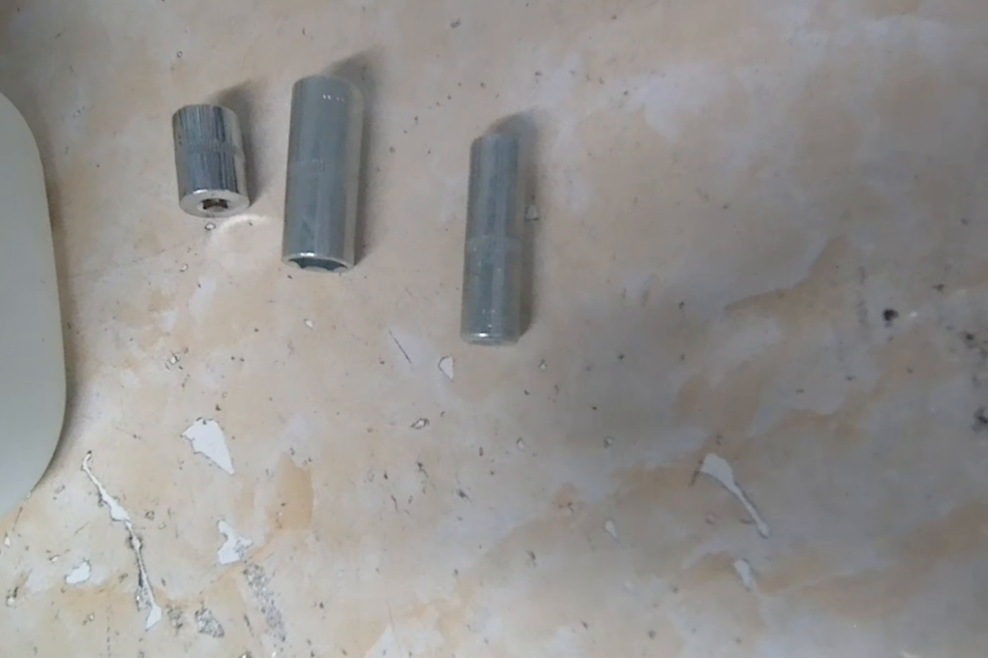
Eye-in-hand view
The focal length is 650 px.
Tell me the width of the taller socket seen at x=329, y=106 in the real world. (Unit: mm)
It's about 19 mm across.
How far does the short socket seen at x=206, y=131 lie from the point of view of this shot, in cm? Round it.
About 19 cm.
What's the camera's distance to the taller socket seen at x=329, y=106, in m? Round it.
0.17 m.
